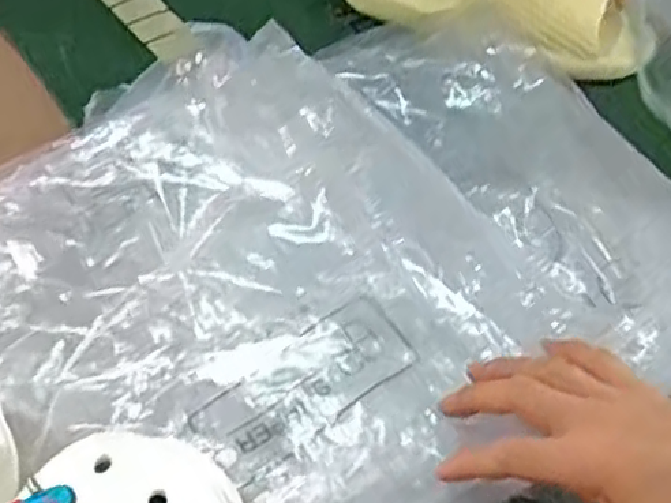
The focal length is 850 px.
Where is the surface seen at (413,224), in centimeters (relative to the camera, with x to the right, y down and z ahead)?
(4.6, -1.6, 49.9)

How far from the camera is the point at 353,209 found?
51.1 centimetres

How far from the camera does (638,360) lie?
0.450 m

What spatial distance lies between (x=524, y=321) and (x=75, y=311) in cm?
25.3

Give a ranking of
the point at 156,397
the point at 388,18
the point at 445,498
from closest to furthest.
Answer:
the point at 445,498 < the point at 156,397 < the point at 388,18

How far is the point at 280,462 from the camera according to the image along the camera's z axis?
1.441 feet

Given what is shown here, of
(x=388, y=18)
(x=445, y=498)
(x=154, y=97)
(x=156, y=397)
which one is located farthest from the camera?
(x=388, y=18)

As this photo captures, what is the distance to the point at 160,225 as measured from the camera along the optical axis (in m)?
0.514

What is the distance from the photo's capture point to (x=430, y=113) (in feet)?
1.989

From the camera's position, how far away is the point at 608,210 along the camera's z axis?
1.626ft

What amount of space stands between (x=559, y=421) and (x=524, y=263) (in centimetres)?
11.9

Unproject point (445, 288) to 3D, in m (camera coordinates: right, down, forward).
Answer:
(0.061, 0.021, 0.473)

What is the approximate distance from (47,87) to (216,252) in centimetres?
25.4

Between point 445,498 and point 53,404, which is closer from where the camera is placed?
point 445,498

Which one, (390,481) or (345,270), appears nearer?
(390,481)

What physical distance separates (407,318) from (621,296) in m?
0.119

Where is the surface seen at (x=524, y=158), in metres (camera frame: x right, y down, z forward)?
(0.123, -0.061, 0.551)

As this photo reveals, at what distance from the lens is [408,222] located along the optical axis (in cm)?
50.0

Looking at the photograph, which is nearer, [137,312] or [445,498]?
[445,498]

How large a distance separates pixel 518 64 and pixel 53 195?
0.327 metres

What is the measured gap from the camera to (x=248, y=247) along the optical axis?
0.503 metres

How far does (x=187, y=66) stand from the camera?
0.545 meters

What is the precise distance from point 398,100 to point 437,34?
0.100 metres
